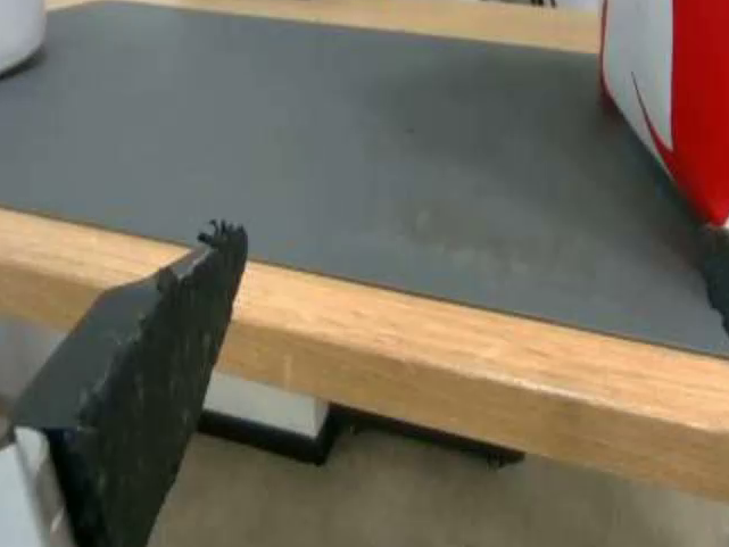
The image puts point column 381, row 527 at a depth of 45.6 inches.
Looking through the camera, point column 503, row 502 is about 46.7 inches away.
The distance from the camera to point column 31, row 463 is 3.3 inches.
Between point column 577, row 180 and point column 204, row 519, the one that comes first in depth is point column 577, row 180.
Of point column 578, row 276 and point column 470, row 198, the camera is closer to point column 578, row 276.
A straight line from point column 31, row 463 to point column 503, row 502 would be 47.6 inches long.
